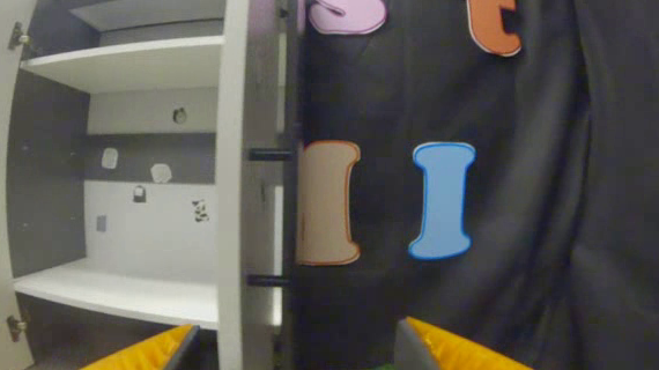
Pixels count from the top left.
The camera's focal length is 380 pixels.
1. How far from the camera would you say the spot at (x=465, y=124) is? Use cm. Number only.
84.2
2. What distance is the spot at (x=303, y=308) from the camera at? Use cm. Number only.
85.7
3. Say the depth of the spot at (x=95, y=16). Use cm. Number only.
61.0
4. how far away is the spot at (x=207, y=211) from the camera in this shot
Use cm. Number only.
73.6
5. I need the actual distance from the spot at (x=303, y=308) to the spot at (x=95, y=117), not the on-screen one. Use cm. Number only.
71.6
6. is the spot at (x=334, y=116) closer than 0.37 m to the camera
no
